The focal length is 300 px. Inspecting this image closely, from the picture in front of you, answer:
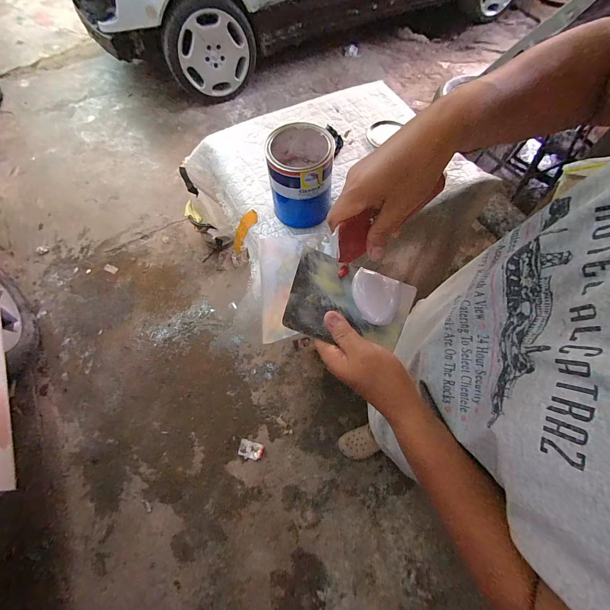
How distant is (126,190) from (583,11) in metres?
2.529

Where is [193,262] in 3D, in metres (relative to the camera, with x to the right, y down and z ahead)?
(-0.647, -0.243, 1.750)

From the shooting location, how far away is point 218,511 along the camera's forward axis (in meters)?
1.259

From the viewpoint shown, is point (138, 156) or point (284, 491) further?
point (138, 156)

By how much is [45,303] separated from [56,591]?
4.280 feet

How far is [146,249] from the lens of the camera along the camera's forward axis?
1.814 m

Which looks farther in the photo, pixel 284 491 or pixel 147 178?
pixel 147 178

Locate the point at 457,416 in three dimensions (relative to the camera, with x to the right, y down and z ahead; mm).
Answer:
(164, 120, 326)

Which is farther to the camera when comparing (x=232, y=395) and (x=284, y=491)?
(x=232, y=395)

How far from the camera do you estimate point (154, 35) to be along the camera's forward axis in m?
2.090

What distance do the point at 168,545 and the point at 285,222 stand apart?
1357 millimetres

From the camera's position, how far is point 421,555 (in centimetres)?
116.6

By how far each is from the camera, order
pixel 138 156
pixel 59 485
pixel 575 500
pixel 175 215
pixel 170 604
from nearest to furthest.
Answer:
1. pixel 575 500
2. pixel 170 604
3. pixel 59 485
4. pixel 175 215
5. pixel 138 156

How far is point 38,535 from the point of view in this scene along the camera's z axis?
1.180m

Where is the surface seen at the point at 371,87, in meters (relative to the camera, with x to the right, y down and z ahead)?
(0.261, -0.847, 1.177)

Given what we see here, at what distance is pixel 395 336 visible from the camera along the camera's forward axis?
34.7 centimetres

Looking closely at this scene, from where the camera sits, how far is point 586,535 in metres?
0.191

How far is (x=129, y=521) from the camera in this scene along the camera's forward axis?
49.38 inches

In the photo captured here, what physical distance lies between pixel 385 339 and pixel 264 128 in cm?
99.3

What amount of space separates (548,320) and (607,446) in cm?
10.9

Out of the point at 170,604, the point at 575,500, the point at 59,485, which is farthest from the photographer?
the point at 59,485

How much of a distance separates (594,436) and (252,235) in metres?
0.837

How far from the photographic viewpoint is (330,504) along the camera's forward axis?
127.5cm
